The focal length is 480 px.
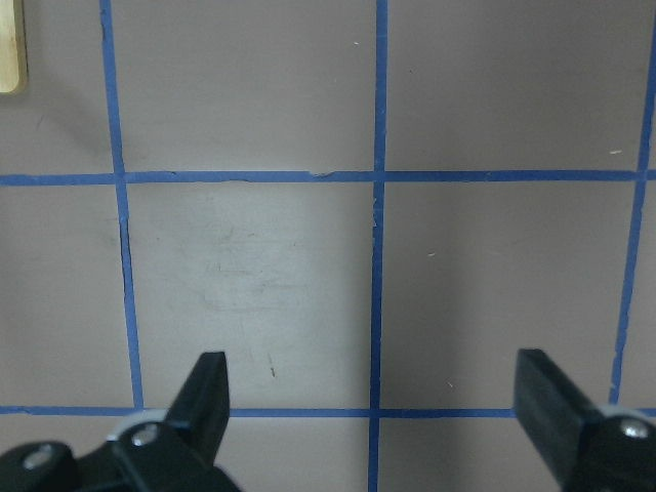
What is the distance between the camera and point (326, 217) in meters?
0.446

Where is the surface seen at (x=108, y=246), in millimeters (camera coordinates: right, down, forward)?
(-216, 2, 453)

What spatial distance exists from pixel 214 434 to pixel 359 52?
0.365 meters

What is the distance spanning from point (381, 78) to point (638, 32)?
0.735ft

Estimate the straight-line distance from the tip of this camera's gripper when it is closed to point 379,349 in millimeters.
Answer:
319

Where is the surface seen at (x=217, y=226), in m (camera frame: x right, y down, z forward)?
(-0.111, -0.017, 0.449)

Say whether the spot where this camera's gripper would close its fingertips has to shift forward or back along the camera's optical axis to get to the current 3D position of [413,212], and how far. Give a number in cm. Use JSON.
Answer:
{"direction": "forward", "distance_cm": 28.5}

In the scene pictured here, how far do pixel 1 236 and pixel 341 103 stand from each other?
0.344m

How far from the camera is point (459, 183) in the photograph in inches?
17.27

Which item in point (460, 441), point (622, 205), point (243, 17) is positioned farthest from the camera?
point (460, 441)

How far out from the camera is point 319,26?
16.29 inches

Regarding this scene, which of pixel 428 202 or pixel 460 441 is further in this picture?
pixel 460 441

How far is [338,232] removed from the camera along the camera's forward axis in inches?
17.65

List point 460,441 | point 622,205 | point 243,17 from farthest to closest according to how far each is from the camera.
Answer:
point 460,441 → point 622,205 → point 243,17

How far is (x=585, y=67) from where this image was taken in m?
0.418

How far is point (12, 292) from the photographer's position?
18.24 inches

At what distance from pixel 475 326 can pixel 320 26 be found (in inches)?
12.23

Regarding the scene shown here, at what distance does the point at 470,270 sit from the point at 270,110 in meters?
0.237

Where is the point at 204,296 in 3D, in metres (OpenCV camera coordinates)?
(-0.127, 0.051, 0.462)

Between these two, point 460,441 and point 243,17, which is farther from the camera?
point 460,441

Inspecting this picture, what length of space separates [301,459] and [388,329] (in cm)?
16.7

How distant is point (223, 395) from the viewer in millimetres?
139

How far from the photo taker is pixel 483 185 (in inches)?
17.27

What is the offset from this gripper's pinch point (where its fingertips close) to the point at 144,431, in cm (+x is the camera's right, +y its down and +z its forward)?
(-5.1, 0.0, -6.0)

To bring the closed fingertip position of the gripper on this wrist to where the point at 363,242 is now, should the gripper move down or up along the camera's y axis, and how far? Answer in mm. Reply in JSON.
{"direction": "up", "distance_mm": 40}

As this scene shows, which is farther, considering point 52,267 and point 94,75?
point 52,267

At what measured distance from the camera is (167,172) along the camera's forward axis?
43.9 centimetres
